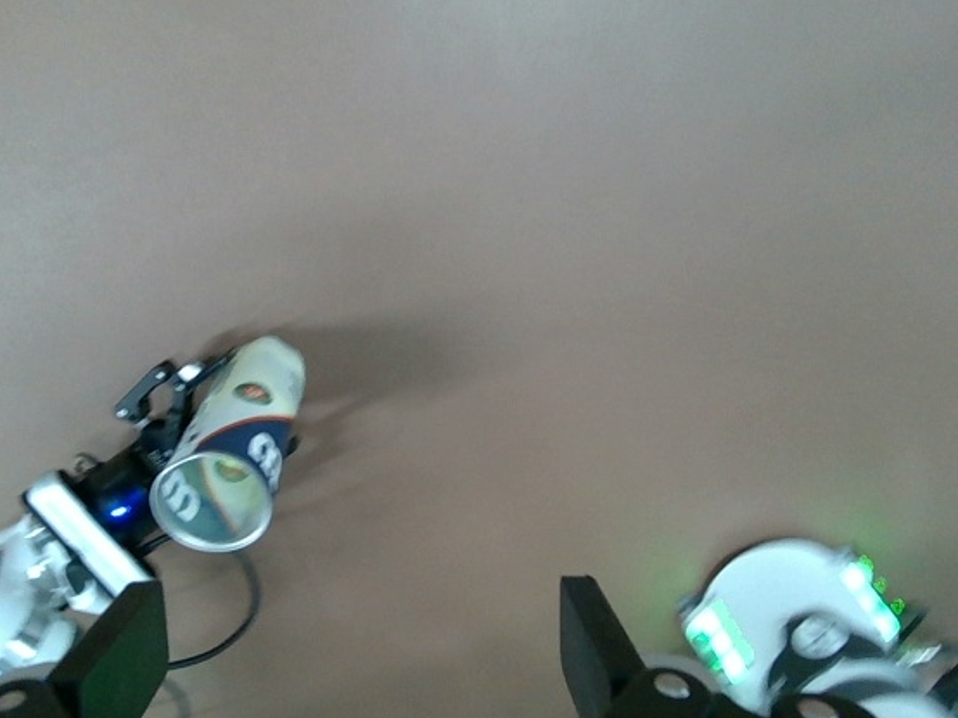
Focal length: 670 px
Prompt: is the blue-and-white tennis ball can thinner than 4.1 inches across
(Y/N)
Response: Y

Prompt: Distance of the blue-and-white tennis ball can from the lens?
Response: ~18.1 inches

